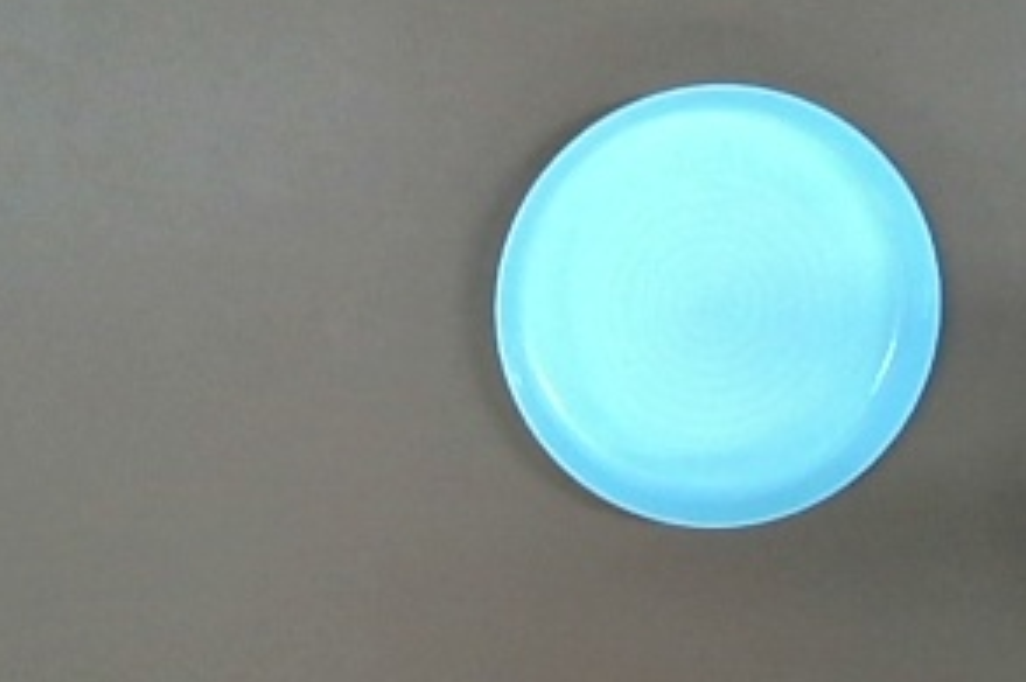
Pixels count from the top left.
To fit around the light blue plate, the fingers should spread 18.7cm.
